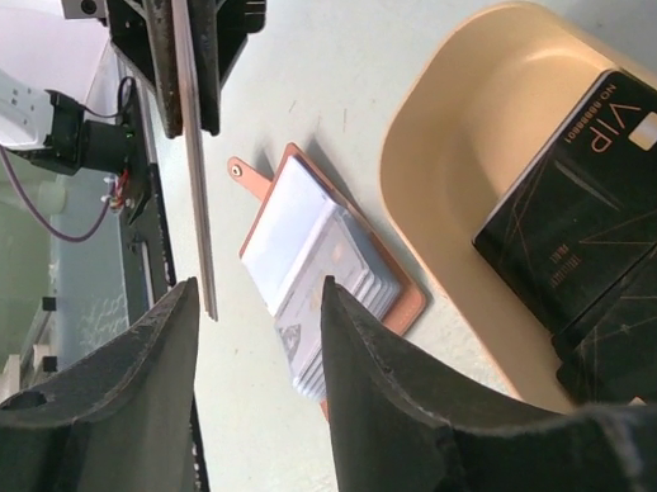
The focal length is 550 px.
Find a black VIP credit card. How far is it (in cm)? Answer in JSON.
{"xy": [634, 160], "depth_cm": 18.6}
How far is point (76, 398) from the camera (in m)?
0.075
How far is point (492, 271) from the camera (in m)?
0.233
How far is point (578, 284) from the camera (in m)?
0.199
